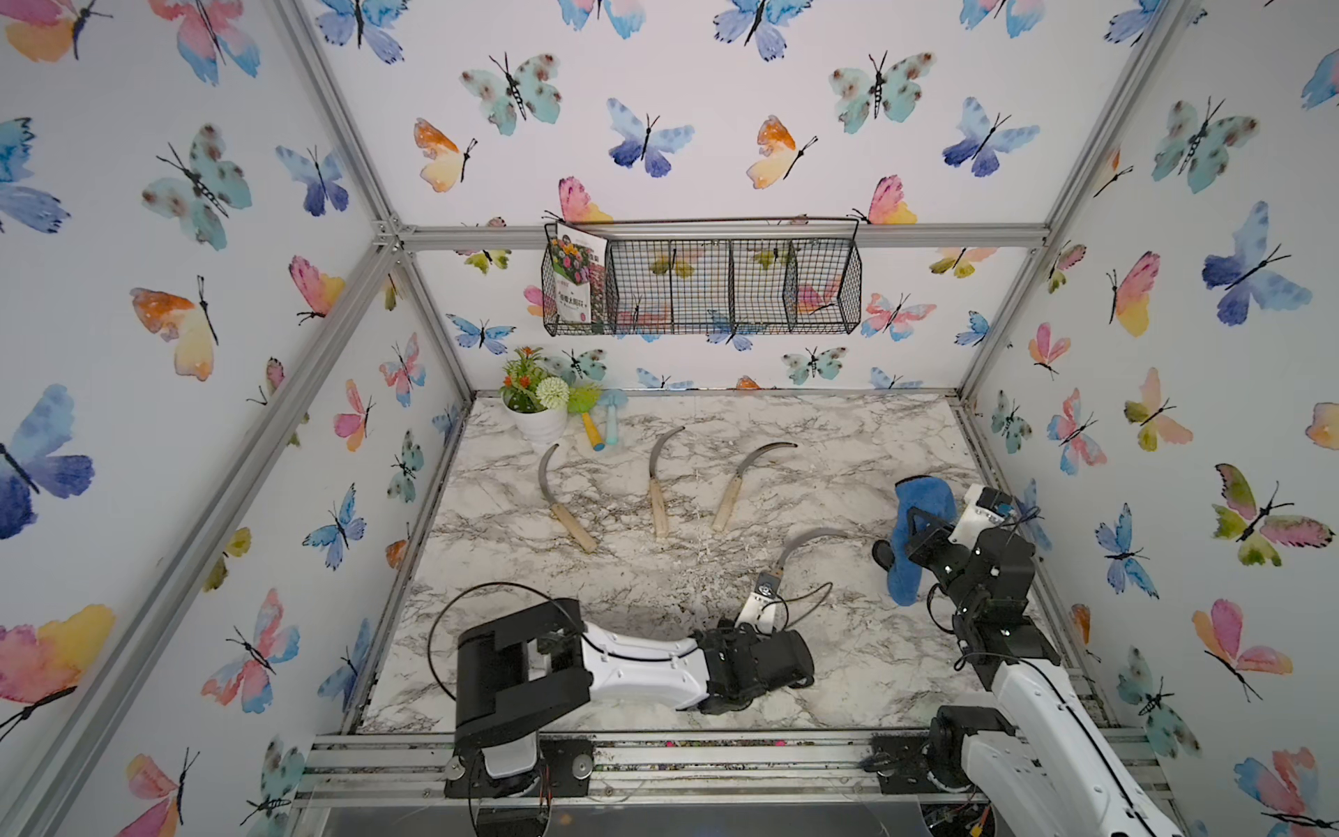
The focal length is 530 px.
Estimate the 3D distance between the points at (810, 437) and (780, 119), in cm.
60.5
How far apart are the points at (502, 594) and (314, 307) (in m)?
0.545
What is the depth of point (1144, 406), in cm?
77.6
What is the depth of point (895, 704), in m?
0.811
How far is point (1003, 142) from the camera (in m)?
0.854
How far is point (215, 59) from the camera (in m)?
0.635
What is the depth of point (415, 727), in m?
0.794
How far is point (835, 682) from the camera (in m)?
0.832
